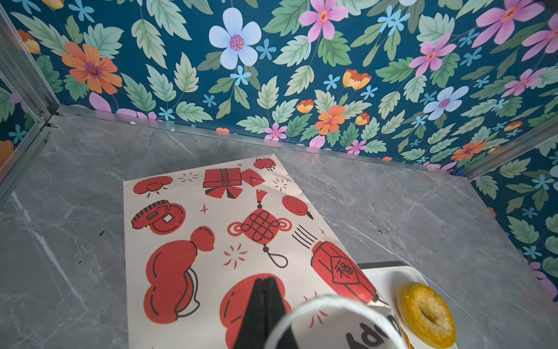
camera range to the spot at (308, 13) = 32.4 cm
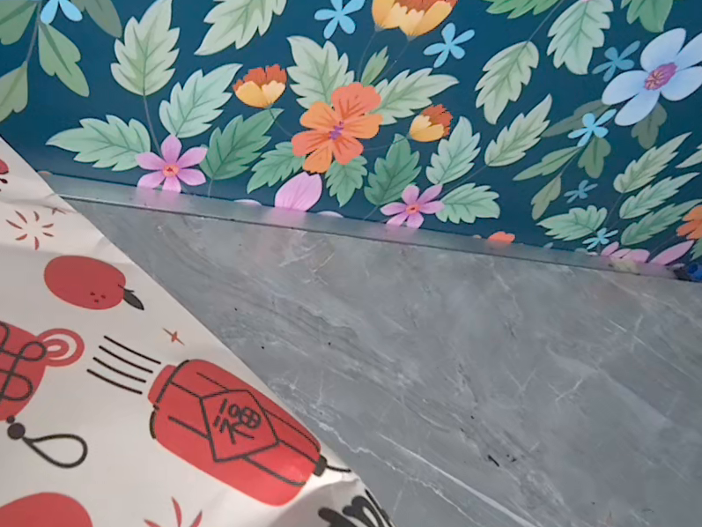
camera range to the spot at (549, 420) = 54.0 cm
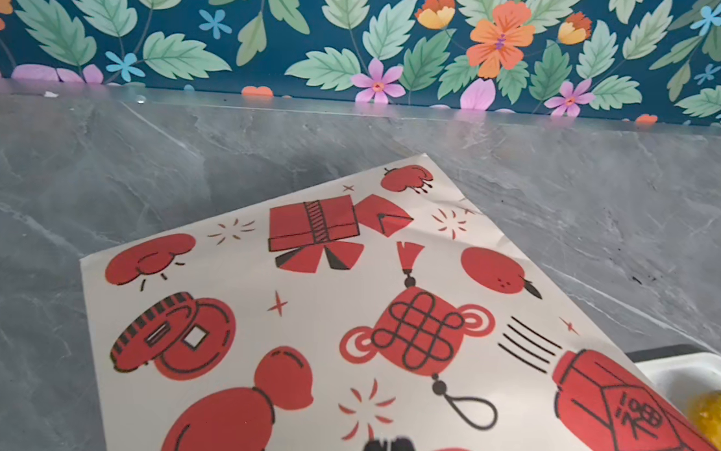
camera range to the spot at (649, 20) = 44.6 cm
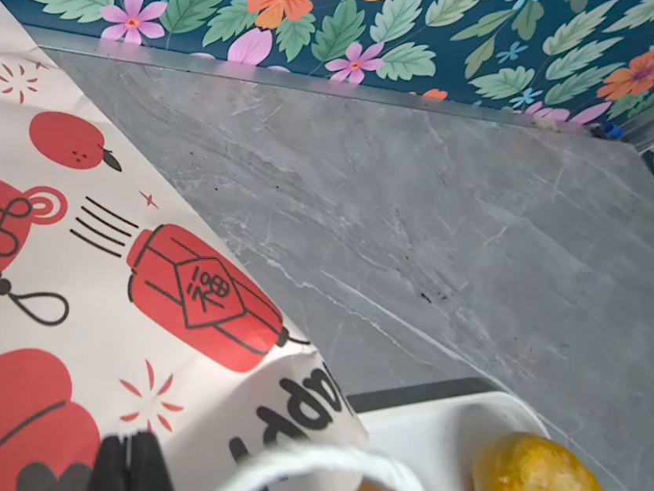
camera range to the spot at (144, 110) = 38.9 cm
